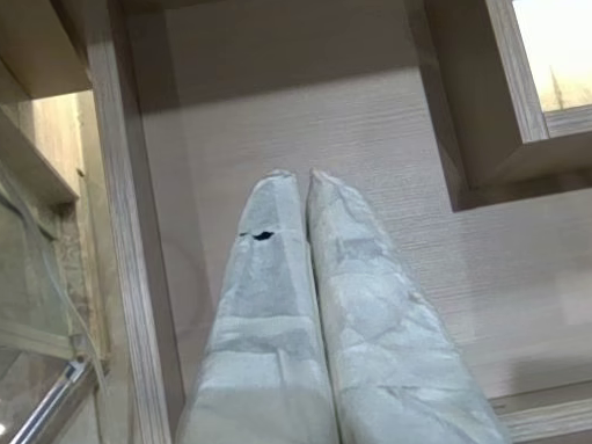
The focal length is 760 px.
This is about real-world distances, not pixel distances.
Can you measure the spot at pixel (2,150) to the spot at pixel (133,121)?
Answer: 6.0 in
Need the closer of the spot at pixel (2,150) and the spot at pixel (107,155) to the camera.
Answer: The spot at pixel (107,155)
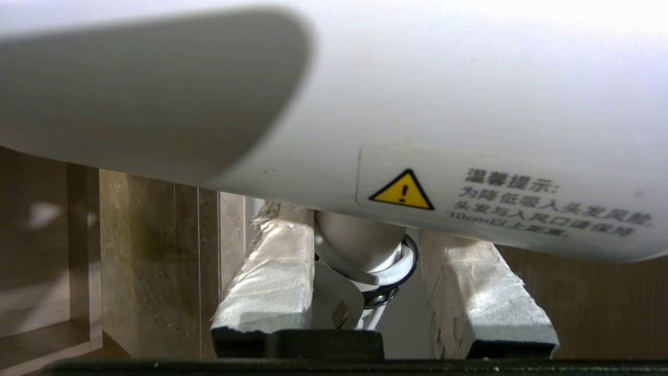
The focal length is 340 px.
Can you measure the spot at pixel (19,236) to the spot at pixel (140,236)?
Answer: 7.5 in
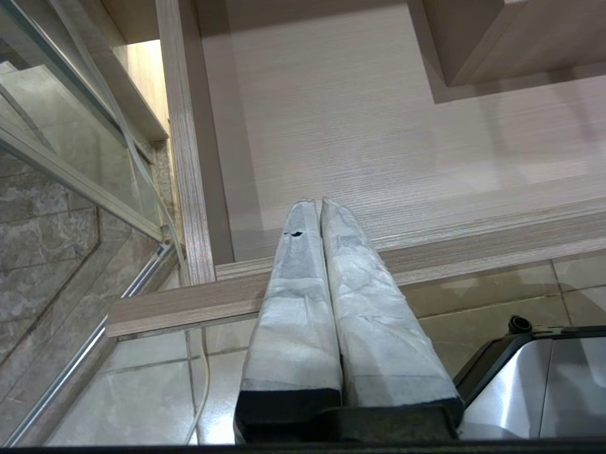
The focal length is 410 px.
Can you measure the spot at pixel (414,219) to the spot at pixel (239,139)?
Answer: 7.6 in
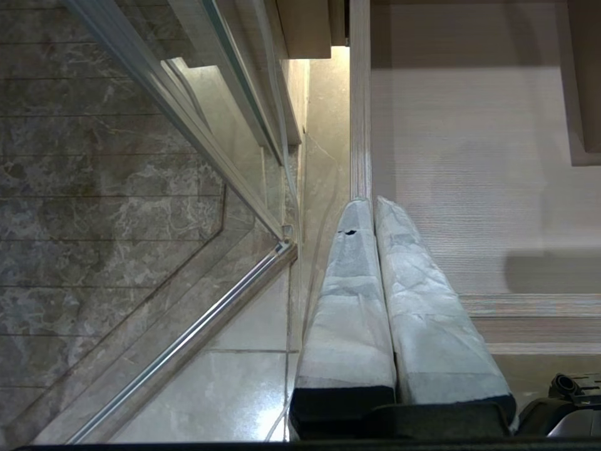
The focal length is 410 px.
Can you measure the spot at pixel (38,253) to the spot at pixel (5,49)?
Answer: 16.6 in
